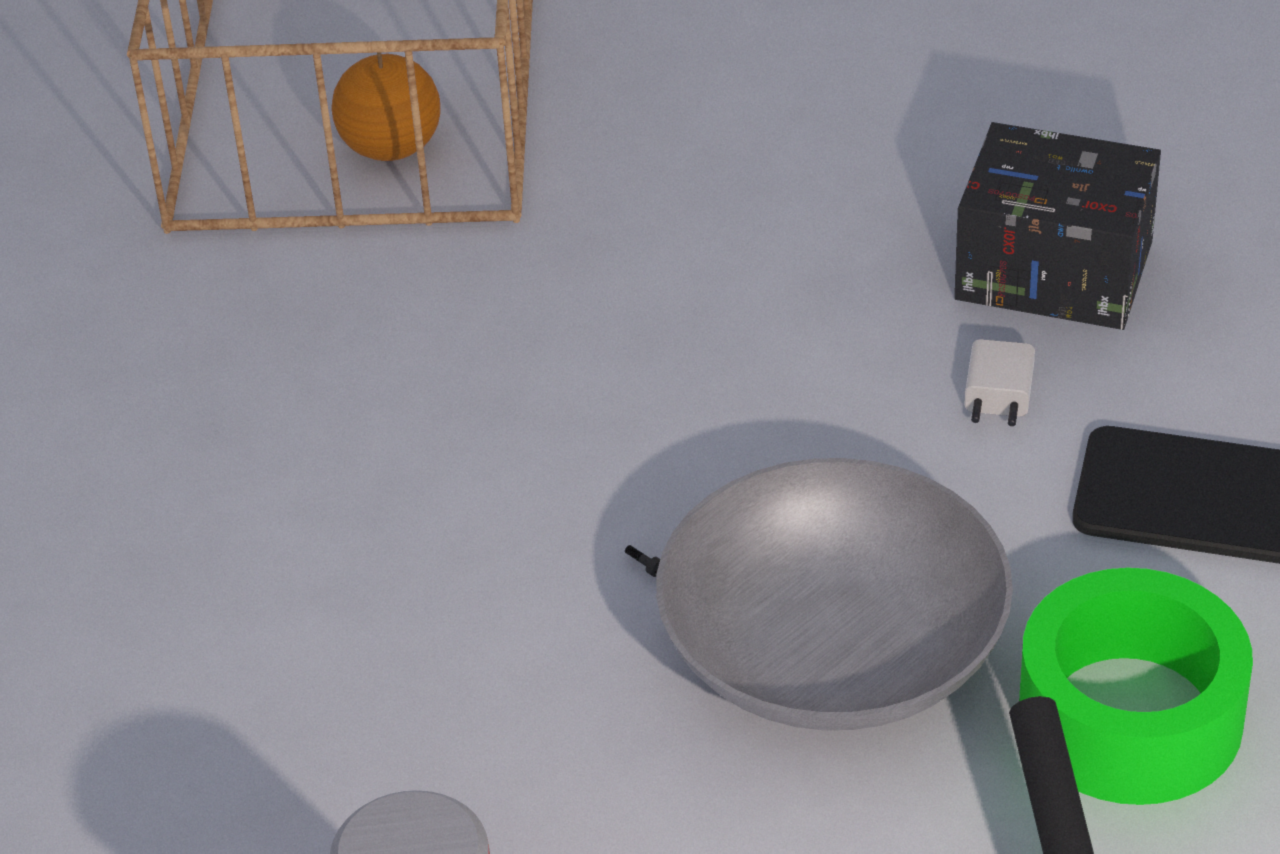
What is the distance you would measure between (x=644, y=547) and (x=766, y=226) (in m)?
0.260

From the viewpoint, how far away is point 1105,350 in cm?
162.5

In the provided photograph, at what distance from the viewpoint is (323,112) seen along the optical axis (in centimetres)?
167.1

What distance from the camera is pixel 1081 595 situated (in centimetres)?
143.1

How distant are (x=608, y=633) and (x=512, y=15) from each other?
1.402 ft

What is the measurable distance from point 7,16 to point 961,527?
754mm

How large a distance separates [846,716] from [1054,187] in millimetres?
375

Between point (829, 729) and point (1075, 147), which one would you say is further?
point (1075, 147)

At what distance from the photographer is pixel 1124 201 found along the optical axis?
63.43 inches

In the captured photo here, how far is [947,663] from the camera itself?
4.763 ft

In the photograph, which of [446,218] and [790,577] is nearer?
[790,577]

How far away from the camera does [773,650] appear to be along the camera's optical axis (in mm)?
1474

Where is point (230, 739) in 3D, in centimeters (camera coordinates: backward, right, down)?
(-145.3, -19.7, 15.0)

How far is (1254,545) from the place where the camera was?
1.505m

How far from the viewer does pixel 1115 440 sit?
5.129 ft

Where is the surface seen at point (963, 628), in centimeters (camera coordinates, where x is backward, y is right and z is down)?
(-146.3, 15.7, 9.8)
